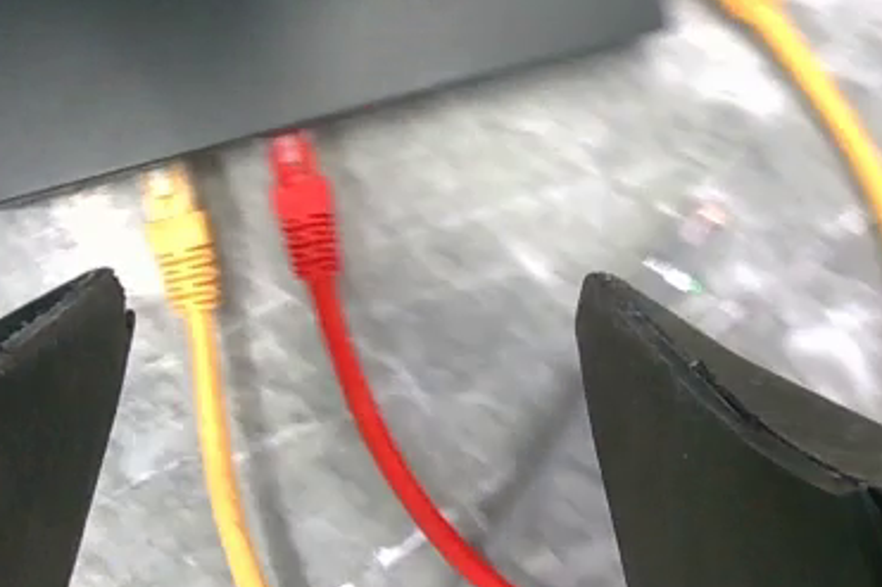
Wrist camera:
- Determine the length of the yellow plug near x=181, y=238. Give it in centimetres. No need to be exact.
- 3 cm.
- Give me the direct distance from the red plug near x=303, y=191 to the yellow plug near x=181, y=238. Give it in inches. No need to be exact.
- 1 in.
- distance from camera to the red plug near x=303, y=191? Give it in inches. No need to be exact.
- 8 in.
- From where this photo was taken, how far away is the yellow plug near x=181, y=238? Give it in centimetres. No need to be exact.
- 21 cm.
